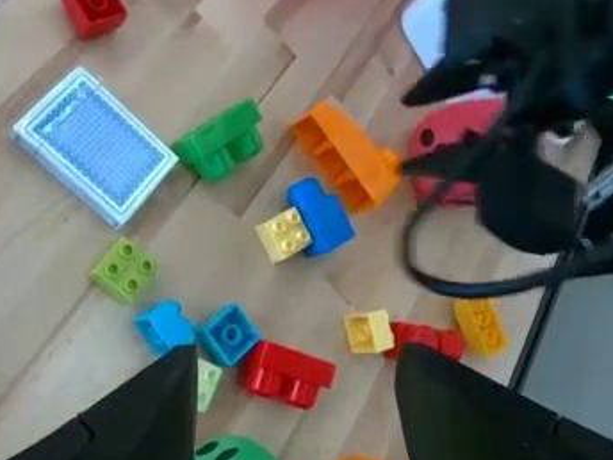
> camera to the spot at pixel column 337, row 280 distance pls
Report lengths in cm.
48.7 centimetres
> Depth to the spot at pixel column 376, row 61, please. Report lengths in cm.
56.5 centimetres
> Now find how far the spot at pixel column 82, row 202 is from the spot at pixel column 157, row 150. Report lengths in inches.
2.5 inches
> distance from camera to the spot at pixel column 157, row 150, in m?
0.398 metres
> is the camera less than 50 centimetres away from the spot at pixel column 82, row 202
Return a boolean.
true
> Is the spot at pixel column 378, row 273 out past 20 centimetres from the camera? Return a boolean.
true
